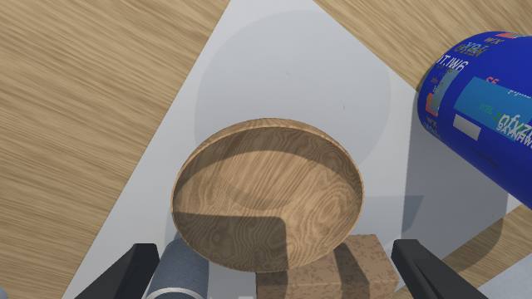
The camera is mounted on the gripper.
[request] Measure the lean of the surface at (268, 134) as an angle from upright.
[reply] 60°.
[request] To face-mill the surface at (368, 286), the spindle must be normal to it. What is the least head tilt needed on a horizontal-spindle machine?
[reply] 88°.
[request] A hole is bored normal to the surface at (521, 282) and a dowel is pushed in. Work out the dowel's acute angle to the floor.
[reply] 0°.
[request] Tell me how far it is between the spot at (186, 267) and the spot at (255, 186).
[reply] 7.4 centimetres.
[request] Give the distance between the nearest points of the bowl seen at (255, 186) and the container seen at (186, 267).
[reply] 2.4 centimetres.
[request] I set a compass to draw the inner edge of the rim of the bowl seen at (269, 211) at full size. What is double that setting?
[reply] 10.8 centimetres.
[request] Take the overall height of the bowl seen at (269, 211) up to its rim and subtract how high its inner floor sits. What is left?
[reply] 3.4 centimetres.
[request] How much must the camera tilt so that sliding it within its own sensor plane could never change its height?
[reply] 30°.
